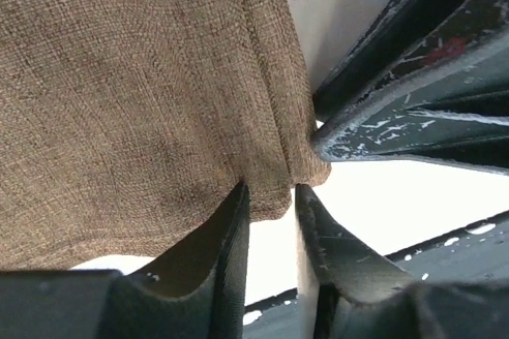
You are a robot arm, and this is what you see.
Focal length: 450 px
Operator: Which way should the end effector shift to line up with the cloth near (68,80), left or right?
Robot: Left.
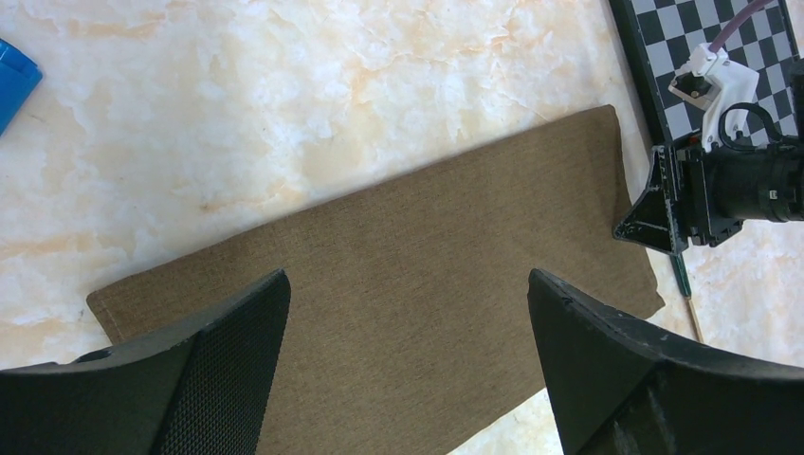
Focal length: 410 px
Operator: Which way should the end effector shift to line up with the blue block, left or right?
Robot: Left.
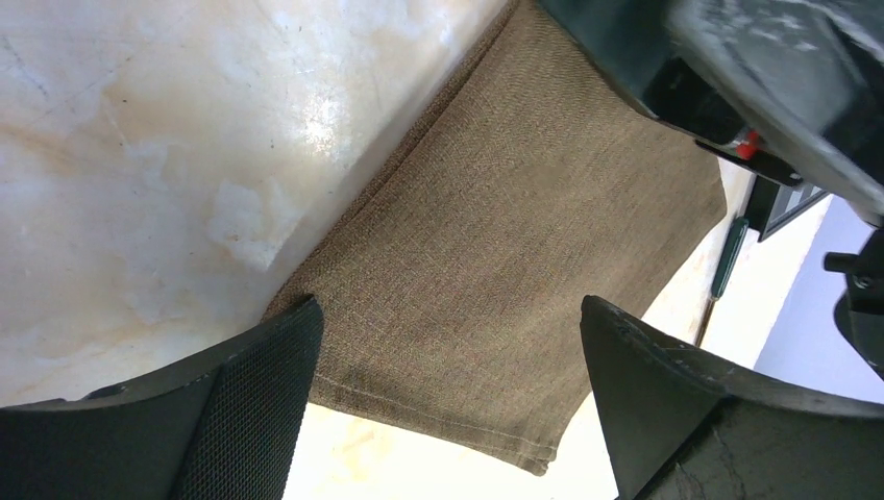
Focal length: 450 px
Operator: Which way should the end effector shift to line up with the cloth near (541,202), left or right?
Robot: Right.
